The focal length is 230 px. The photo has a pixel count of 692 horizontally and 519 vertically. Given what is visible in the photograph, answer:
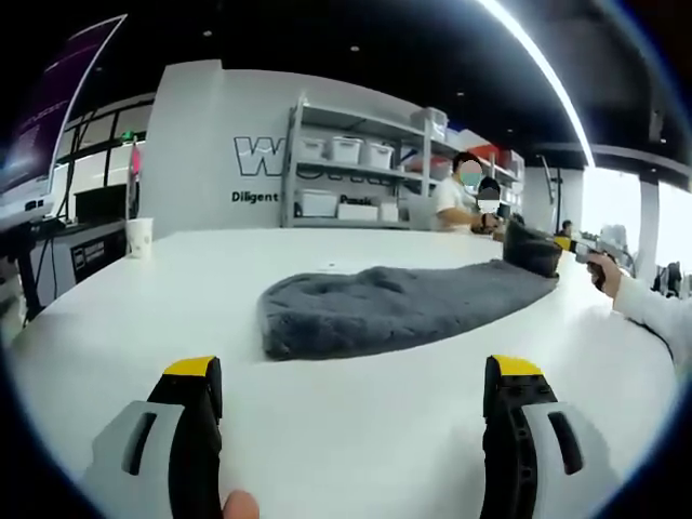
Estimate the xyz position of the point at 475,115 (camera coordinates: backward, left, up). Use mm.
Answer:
(-2875, -2094, 2407)

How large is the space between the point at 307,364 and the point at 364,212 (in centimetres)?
248.7

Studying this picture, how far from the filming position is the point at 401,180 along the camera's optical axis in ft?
9.730

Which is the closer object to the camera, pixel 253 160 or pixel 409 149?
pixel 253 160

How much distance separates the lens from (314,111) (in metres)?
1.921

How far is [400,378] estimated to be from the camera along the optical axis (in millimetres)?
139

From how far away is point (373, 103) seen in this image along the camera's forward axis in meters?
2.646

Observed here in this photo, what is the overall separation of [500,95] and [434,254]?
10.824 feet

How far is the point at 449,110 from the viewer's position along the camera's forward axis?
9.635 feet

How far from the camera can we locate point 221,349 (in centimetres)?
14.9

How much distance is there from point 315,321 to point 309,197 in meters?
2.202

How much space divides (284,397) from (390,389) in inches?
2.63

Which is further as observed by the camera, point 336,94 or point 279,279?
point 336,94

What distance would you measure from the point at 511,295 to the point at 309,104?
220.2 cm

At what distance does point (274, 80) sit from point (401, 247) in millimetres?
2770

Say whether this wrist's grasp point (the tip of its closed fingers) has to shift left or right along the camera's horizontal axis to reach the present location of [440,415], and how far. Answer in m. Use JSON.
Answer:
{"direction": "right", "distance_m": 0.055}

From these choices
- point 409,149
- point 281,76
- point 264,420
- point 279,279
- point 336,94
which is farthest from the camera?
point 409,149

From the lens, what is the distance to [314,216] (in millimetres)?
2275

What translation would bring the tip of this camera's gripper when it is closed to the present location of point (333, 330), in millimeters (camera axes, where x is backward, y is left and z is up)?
(-37, 10, -2)

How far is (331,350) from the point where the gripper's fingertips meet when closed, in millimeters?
40

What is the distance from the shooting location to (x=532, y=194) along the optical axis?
175.34 inches

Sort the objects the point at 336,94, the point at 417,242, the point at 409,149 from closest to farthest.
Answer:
the point at 417,242, the point at 336,94, the point at 409,149

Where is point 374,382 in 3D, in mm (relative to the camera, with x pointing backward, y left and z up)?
(-136, -16, -82)

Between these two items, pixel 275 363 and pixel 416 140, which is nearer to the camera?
pixel 275 363

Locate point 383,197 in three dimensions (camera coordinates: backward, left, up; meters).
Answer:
(-2.992, -0.440, 0.822)

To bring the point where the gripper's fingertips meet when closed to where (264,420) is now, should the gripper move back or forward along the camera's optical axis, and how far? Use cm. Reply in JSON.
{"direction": "back", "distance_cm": 2.9}

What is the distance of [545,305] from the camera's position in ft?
0.840
